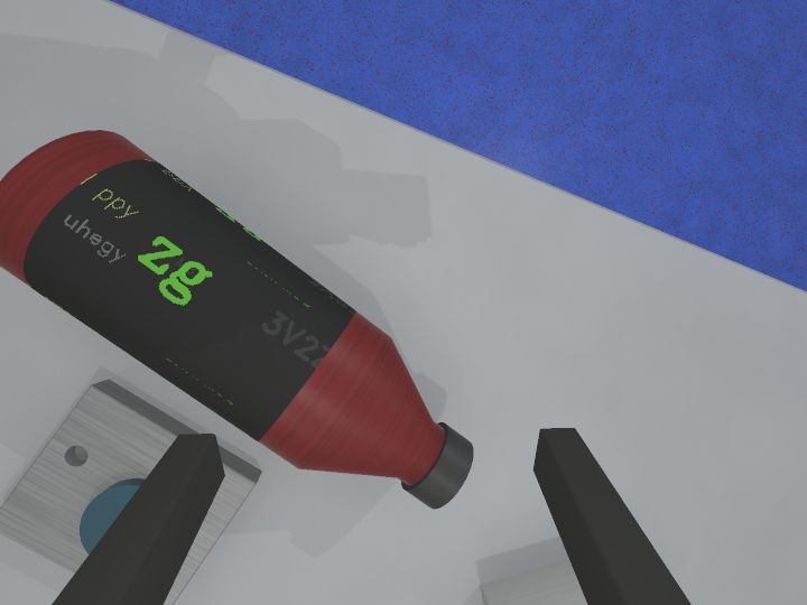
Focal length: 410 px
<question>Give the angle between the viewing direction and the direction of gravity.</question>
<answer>8°.</answer>
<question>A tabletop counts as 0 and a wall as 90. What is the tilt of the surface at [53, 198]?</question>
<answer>8°.</answer>
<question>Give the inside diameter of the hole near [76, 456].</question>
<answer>0.3 in.</answer>
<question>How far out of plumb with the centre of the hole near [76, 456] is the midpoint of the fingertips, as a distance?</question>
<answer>4.6 in.</answer>
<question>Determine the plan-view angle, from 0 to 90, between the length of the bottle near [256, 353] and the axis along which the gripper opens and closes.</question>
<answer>38°.</answer>
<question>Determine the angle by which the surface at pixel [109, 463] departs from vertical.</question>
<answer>90°.</answer>
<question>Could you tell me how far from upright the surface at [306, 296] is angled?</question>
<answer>37°.</answer>
